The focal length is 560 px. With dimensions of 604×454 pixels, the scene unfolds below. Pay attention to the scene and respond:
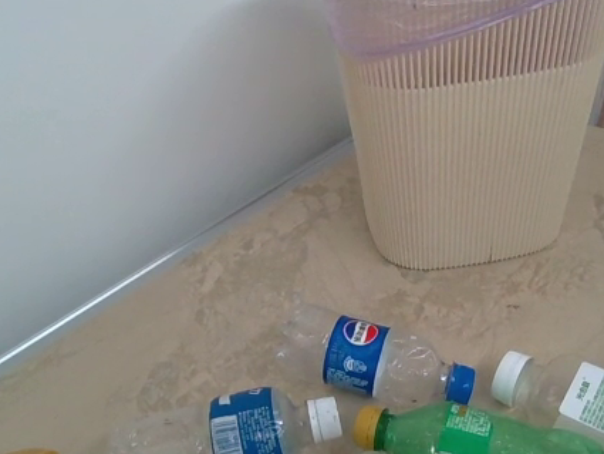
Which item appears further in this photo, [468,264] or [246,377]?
[468,264]

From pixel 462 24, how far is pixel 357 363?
0.845 feet

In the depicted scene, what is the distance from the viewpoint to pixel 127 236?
701 mm

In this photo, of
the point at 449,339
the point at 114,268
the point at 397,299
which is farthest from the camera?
the point at 114,268

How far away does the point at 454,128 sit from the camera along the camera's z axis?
45.2 centimetres

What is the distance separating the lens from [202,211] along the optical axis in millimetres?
764

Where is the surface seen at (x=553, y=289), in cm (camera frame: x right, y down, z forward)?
(23.8, 5.9, 50.8)

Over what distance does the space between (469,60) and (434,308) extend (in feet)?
0.734

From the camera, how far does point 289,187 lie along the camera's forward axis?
0.740 metres

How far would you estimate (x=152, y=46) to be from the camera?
0.641 meters

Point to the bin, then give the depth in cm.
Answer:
[479,141], 46.0 cm

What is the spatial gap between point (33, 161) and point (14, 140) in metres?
0.028

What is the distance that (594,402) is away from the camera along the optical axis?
36.0 centimetres

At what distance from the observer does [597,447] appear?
32.5 centimetres

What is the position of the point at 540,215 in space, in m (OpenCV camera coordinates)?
(0.231, -0.011, 0.524)

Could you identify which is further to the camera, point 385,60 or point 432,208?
point 432,208

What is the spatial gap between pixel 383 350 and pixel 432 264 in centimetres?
16.6

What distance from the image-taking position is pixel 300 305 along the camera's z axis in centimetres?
54.9
